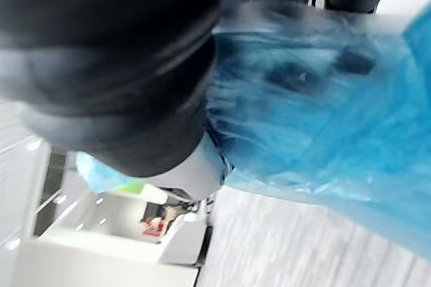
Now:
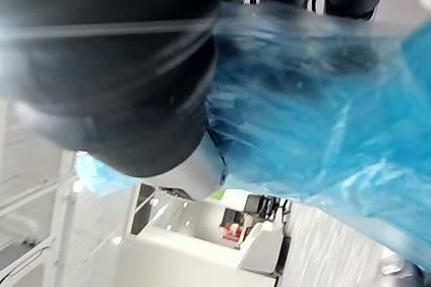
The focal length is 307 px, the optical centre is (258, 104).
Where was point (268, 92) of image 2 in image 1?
moved
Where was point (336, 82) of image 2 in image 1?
moved
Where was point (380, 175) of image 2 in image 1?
moved
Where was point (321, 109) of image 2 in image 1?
moved
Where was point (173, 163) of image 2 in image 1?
on the gripper
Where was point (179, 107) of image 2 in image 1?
on the gripper
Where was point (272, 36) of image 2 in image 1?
moved
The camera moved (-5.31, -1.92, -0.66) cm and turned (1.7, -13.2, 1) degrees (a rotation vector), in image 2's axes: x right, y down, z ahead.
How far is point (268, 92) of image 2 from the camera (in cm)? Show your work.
Match in image 1: it moved, so can't triangulate
Depth ~ 10.0 cm
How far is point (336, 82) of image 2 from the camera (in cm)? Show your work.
Match in image 1: it moved, so can't triangulate
Depth ~ 9.6 cm
